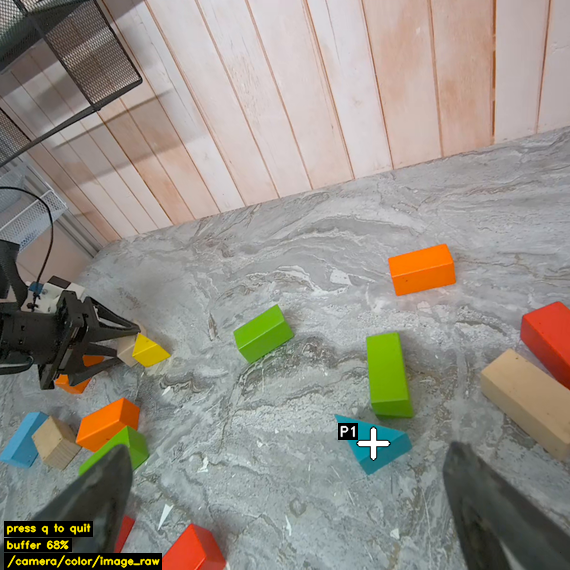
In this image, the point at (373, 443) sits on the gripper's right.
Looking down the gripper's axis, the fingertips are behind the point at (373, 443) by 3.9 inches.
